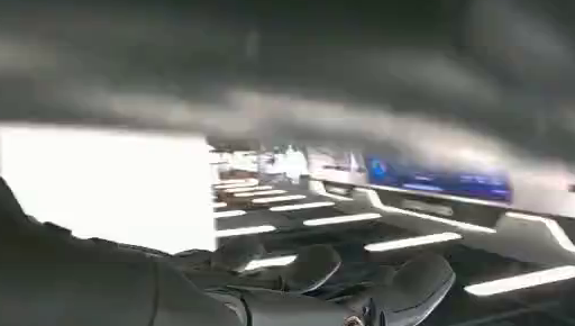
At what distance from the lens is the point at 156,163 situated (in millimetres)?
2521

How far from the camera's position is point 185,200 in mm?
2595

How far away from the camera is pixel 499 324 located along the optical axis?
16.457 feet

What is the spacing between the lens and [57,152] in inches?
91.59

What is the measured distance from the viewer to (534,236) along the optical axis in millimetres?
6405

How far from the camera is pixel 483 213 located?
726.8cm

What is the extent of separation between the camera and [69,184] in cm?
235.1

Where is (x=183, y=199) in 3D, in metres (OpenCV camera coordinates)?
(-0.547, 0.193, 2.591)

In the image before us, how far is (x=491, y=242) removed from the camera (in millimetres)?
7162

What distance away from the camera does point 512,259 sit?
6.78 meters

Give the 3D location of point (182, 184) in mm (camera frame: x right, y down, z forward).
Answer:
(-552, 115, 2583)
